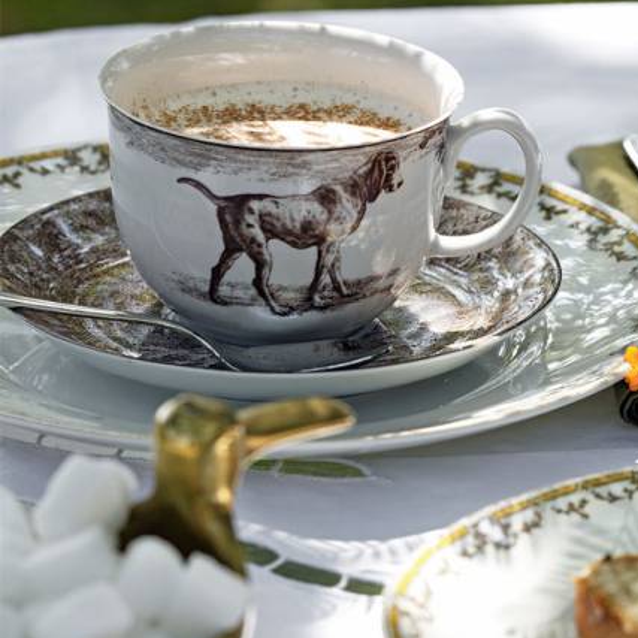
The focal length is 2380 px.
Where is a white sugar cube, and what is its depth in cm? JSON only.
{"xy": [85, 619], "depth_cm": 47.9}
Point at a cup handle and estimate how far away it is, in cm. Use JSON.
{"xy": [525, 193], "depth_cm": 69.1}
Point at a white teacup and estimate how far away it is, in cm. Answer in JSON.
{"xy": [298, 193], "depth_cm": 63.9}
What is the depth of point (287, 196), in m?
0.64
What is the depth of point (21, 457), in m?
0.62
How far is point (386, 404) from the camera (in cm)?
65.2
